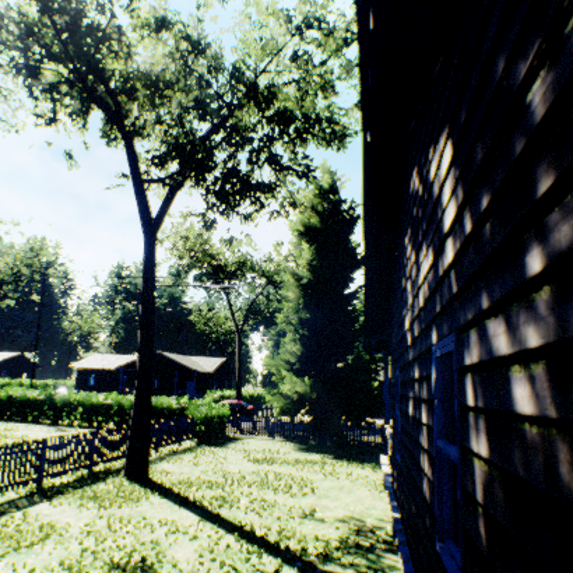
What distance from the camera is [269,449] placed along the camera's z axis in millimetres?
21358

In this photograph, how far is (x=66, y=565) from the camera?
22.7ft

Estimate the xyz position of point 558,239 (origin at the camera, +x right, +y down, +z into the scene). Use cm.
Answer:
(80, -13, 144)

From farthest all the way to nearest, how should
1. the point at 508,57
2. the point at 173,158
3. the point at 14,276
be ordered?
the point at 14,276
the point at 173,158
the point at 508,57

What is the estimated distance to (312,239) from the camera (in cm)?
2641

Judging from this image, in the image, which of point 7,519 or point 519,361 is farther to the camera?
point 7,519

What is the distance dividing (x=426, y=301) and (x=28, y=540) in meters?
8.60

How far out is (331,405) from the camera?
24.9m

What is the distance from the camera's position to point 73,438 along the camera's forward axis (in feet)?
43.0

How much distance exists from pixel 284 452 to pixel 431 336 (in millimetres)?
18254

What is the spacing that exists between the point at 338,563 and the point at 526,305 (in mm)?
8115

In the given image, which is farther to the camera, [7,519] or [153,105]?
[153,105]

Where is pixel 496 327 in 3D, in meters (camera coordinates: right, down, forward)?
(0.90, 0.19, 2.07)

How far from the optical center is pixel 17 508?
9.71 m

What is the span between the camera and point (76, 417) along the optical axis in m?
27.5

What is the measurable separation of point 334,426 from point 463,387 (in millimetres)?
20997

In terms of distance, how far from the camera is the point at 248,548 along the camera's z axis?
833 cm

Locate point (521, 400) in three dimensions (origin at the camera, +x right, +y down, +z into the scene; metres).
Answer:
(0.85, 0.42, 1.73)

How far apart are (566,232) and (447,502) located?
289cm

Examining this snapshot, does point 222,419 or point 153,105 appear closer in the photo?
point 153,105

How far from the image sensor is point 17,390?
28.6 m

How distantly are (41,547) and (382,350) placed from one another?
1107cm

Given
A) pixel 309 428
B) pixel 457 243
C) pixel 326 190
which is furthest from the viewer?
pixel 326 190
